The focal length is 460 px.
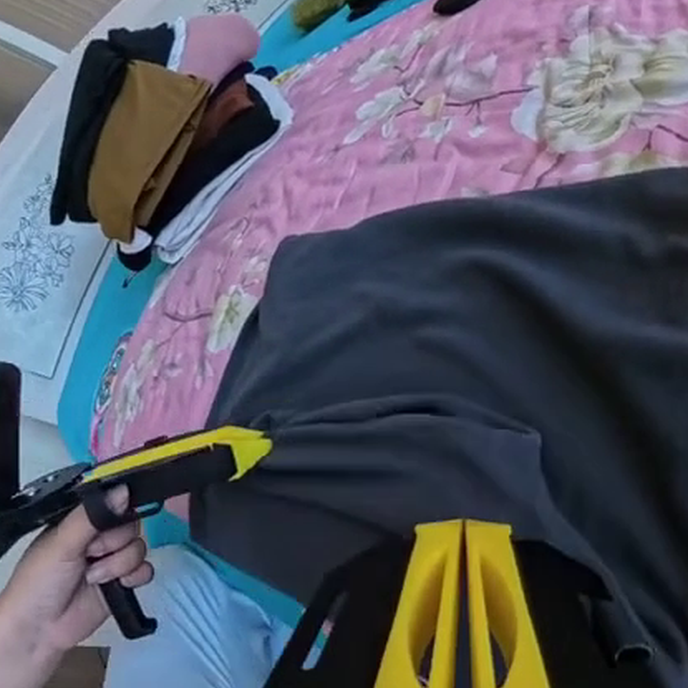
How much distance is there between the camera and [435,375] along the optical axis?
0.253 m

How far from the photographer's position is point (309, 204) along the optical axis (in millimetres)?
498

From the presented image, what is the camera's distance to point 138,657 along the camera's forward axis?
14.07 inches

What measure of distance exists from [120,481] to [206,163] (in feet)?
1.788

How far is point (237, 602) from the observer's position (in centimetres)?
43.7

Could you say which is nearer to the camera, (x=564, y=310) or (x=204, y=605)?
(x=564, y=310)

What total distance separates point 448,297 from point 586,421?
4.78 inches

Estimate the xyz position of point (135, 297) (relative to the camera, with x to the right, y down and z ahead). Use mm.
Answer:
(-414, -114, 933)

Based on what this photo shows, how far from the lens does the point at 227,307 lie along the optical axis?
0.505 meters

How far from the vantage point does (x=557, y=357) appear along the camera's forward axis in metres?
0.200

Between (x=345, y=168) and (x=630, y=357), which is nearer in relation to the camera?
(x=630, y=357)

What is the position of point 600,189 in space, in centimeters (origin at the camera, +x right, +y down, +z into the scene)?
(12.6, -9.1, 22.5)

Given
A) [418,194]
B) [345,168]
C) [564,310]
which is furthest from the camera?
[345,168]

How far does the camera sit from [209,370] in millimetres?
484

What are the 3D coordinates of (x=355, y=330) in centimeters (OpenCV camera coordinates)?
(0.7, -0.9, 31.8)

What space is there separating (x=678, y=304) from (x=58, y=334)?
1281 mm

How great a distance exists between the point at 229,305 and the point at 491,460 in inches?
14.75

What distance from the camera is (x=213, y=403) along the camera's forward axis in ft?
1.418

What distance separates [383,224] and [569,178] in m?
0.133

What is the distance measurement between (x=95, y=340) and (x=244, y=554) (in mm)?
876

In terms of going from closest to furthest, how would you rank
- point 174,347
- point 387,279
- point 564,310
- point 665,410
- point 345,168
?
point 665,410
point 564,310
point 387,279
point 345,168
point 174,347

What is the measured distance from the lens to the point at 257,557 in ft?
1.057

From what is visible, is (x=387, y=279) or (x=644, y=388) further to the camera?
(x=387, y=279)
